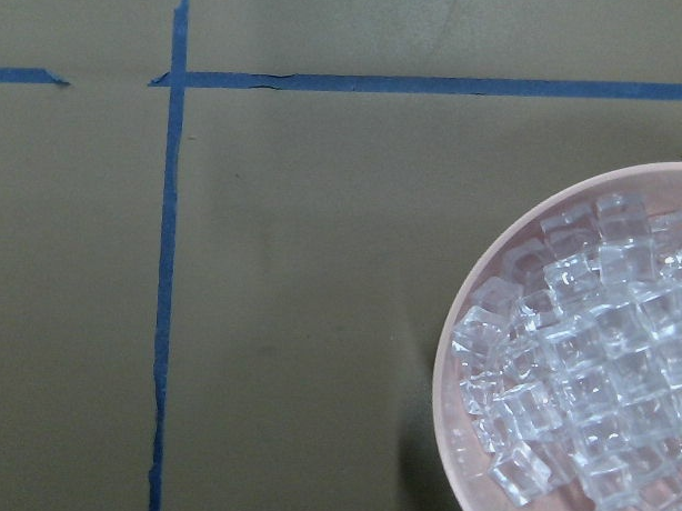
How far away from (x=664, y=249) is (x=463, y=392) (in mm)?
127

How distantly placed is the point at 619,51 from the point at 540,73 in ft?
0.157

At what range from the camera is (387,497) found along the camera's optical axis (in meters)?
0.328

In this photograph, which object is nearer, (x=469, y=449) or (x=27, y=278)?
(x=469, y=449)

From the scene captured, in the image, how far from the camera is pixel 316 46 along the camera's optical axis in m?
0.323

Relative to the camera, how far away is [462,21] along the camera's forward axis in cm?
31.5

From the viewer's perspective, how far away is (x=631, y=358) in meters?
0.256

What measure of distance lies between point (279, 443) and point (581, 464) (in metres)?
0.177

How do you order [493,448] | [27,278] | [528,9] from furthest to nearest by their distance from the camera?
[27,278]
[528,9]
[493,448]

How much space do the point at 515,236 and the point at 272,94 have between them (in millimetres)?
177

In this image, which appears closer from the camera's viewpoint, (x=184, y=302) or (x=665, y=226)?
(x=665, y=226)

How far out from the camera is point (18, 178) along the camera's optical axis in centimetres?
34.1

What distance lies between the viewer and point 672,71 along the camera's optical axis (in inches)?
12.07

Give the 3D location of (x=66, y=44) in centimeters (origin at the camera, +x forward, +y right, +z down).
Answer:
(33.6, -18.2, -13.9)

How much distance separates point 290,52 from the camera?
324 mm

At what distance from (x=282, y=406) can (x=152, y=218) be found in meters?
0.149

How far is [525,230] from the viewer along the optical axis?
25.6cm

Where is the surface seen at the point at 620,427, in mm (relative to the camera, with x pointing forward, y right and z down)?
(259, 140, 86)

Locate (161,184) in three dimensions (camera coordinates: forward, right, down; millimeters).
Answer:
(334, -117, -46)

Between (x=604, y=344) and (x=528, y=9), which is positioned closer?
(x=604, y=344)

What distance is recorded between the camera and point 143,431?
0.340m

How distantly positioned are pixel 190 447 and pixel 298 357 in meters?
0.094

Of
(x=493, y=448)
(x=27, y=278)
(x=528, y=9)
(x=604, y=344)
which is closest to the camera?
(x=604, y=344)
